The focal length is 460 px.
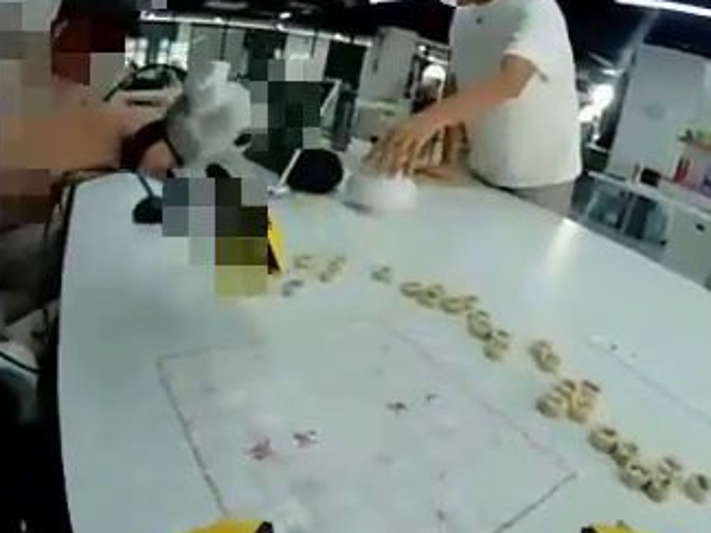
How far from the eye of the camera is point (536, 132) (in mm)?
1235

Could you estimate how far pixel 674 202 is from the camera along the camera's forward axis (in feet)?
9.262

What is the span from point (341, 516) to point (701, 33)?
5457 mm

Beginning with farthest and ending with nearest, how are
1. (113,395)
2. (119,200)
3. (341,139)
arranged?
(341,139) → (119,200) → (113,395)

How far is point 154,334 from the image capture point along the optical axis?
16.57 inches

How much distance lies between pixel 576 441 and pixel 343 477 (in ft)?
0.674

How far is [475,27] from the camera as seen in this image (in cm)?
118.8

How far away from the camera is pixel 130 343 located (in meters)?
0.403

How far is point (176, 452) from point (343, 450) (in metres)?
0.122

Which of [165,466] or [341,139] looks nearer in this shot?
[165,466]

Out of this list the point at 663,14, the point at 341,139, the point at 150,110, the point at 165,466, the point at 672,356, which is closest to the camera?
the point at 165,466

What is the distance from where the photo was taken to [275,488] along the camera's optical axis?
0.903 ft

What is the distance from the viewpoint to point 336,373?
404mm

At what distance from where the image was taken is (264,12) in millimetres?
5472

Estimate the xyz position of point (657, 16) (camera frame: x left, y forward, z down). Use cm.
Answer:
(-311.4, 372.7, -287.7)

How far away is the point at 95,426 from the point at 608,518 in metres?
0.390

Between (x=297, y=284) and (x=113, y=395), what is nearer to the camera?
(x=113, y=395)

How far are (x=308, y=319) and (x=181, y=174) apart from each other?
8.05 inches

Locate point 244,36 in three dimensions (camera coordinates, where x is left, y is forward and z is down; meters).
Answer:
(1.562, 5.537, -3.074)

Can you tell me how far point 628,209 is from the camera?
3792 millimetres

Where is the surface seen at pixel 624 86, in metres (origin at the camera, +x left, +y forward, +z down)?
(-2.853, 4.213, -2.083)

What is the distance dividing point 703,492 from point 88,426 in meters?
0.500

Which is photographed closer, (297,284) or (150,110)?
(150,110)
